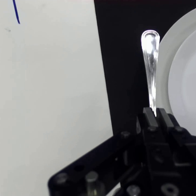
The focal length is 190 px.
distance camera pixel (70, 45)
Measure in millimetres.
approximately 264 millimeters
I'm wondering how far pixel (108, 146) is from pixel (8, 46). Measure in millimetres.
approximately 220 millimeters
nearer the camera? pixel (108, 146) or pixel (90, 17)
pixel (108, 146)
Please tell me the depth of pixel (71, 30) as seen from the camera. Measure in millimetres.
approximately 262 millimeters
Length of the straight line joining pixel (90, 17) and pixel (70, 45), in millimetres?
approximately 48 millimeters
